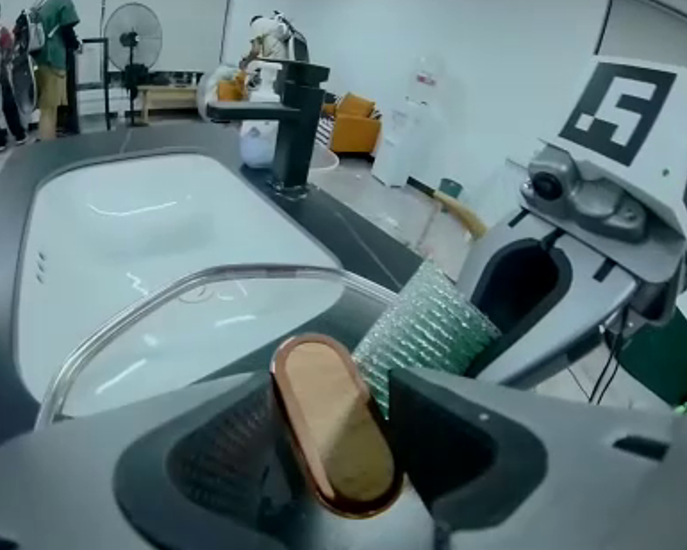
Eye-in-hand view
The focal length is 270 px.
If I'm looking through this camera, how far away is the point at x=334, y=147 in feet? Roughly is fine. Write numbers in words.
Nine feet.
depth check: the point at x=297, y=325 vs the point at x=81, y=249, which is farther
The point at x=81, y=249.
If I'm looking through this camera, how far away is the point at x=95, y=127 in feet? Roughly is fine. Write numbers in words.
Seven feet.
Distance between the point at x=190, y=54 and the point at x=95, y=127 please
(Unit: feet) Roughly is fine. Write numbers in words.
Six feet.
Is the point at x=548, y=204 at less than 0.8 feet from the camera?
Yes.
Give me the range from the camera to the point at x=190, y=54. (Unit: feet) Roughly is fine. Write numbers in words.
Nine feet.
